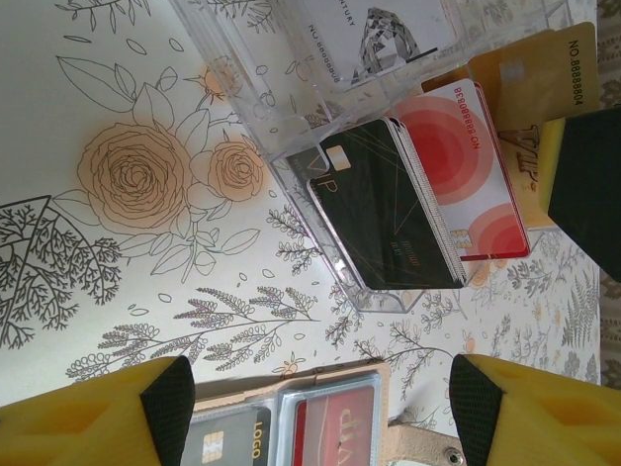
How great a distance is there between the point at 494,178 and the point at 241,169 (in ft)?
0.353

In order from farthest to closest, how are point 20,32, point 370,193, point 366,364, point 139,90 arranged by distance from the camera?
point 366,364 → point 370,193 → point 139,90 → point 20,32

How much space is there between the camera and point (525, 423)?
0.061 metres

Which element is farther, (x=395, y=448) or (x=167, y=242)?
(x=395, y=448)

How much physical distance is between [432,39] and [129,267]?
14.2 centimetres

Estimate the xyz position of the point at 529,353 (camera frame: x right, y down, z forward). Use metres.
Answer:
(0.214, 0.118, 0.372)

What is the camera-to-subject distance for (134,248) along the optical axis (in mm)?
142

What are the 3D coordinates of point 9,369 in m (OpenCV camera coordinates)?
(-0.093, 0.042, 0.118)

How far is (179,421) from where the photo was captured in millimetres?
86

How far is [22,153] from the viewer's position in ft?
0.394

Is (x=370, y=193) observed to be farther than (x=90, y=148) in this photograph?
Yes

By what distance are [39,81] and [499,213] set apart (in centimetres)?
18.1

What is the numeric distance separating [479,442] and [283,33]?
0.180 m

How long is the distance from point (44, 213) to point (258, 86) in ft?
0.329

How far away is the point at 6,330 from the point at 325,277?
0.132 meters

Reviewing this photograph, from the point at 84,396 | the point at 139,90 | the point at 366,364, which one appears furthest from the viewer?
the point at 366,364

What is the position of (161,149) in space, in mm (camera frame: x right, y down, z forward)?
(-57, -32, 147)

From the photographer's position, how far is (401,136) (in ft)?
0.495

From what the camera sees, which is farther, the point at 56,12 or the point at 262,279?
the point at 262,279

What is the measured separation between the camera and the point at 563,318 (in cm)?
43.4

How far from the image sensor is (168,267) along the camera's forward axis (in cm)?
14.9

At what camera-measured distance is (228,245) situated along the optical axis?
16.6 cm

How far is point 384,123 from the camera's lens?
14.8cm
